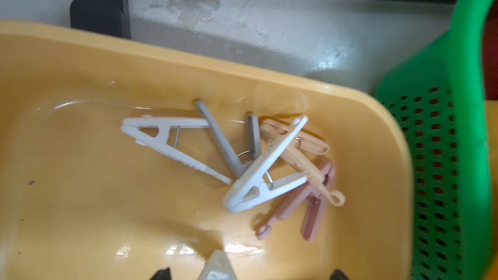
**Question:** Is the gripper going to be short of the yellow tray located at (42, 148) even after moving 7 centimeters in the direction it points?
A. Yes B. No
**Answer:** B

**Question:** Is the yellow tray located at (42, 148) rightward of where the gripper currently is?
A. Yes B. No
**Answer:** B

